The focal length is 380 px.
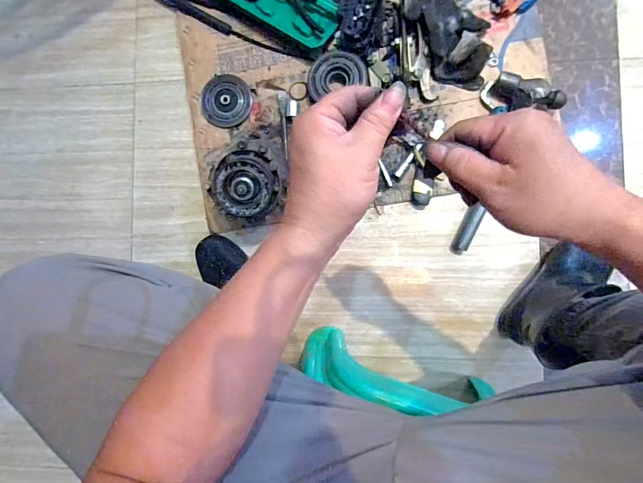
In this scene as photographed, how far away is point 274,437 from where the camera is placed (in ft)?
1.212

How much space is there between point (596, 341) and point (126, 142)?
88.8 cm

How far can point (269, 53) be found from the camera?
771mm

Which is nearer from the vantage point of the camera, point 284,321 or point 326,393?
point 284,321

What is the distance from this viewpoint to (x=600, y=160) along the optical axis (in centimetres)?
70.9

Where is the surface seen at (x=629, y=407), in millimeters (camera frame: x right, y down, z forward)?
(250, 134, 324)

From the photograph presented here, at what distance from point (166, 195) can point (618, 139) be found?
0.883m

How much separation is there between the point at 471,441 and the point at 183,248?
618 mm

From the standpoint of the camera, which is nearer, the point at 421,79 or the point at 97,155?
the point at 421,79

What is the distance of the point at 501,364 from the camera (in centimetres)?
72.6

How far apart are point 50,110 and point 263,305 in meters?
0.863

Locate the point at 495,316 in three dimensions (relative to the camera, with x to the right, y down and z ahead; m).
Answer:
(0.325, 0.141, 0.734)

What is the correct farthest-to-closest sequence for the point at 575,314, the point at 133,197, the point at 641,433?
1. the point at 133,197
2. the point at 575,314
3. the point at 641,433

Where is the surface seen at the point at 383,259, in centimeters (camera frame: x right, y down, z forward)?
(12.0, 3.4, 75.0)

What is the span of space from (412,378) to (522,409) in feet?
1.275

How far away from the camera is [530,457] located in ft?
1.134

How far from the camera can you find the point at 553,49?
28.49 inches

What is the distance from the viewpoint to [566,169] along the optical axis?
0.234 m

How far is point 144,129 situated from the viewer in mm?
799

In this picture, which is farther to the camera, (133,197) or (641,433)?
(133,197)

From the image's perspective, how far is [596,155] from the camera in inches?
27.98

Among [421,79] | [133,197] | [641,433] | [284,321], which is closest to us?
[284,321]

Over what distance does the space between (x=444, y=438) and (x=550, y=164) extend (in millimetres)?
270
